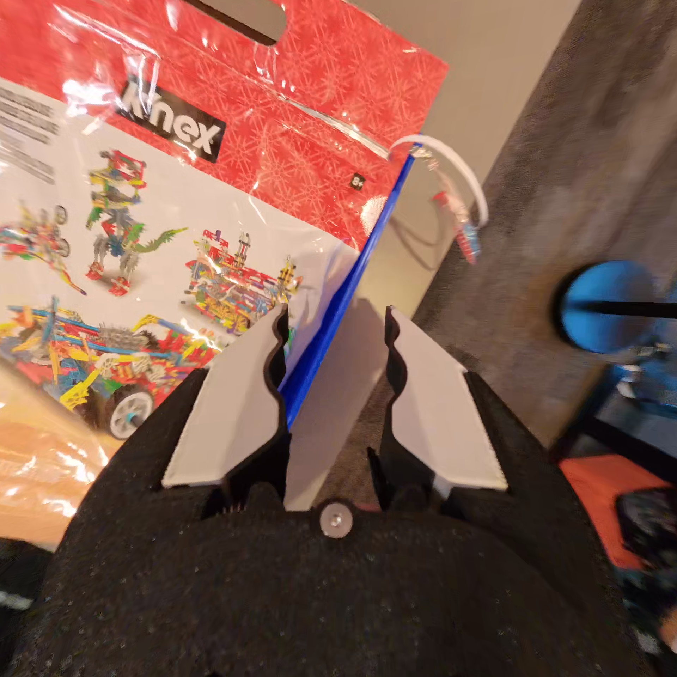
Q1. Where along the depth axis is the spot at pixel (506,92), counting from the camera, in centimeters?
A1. 25.4 centimeters

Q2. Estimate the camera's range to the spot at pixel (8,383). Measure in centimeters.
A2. 18.7 centimeters

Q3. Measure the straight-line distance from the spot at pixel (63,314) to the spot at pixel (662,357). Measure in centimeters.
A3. 186.6 centimeters

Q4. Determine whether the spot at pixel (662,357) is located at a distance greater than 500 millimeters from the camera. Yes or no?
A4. Yes

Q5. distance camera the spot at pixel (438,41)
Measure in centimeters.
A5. 25.0 centimeters

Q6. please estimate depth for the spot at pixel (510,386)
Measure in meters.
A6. 1.268 meters

